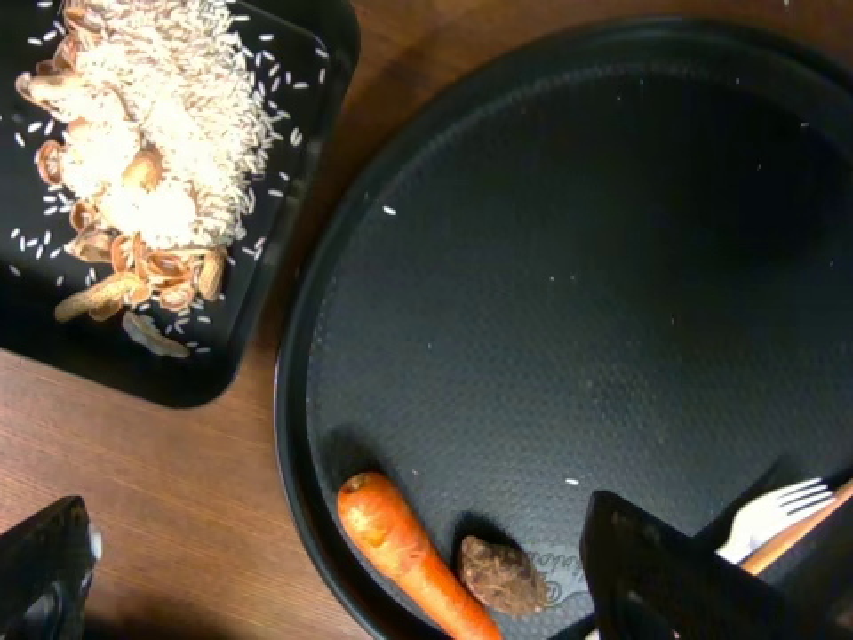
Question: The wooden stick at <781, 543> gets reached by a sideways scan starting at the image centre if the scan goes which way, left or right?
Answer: Right

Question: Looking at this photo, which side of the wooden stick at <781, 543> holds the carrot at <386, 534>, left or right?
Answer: Left

